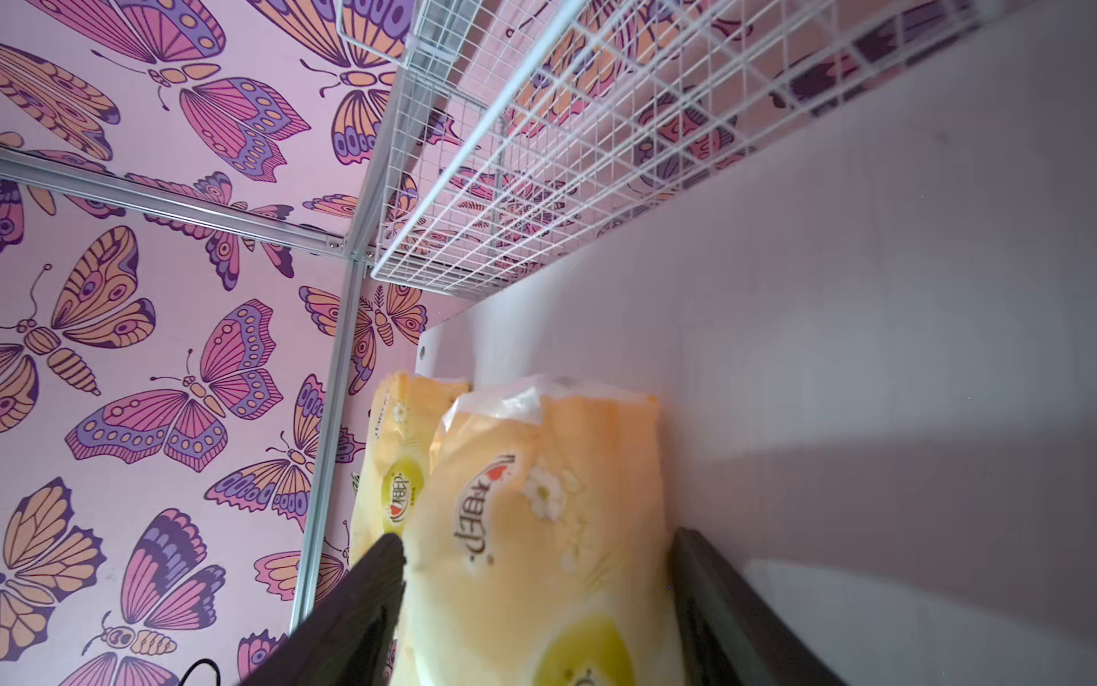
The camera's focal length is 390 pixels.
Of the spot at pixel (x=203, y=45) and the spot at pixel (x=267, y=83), the spot at pixel (x=267, y=83) is lower.
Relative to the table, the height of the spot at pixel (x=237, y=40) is 6.8in.
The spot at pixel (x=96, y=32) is 10.9in above the table.
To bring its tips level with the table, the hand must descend 1.4in.
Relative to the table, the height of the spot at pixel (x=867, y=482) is 0.0in.
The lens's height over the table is 3.6in.
